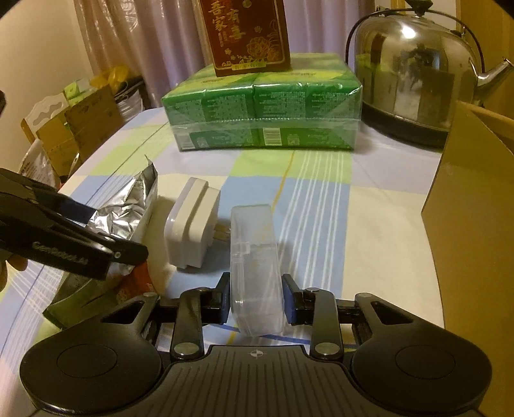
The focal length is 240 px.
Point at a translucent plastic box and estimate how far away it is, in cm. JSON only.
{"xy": [256, 284], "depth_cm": 12.7}
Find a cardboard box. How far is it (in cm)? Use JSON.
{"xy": [83, 126], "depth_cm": 80.8}
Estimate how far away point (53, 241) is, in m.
0.092
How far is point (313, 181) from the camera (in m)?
0.264
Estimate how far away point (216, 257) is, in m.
0.214
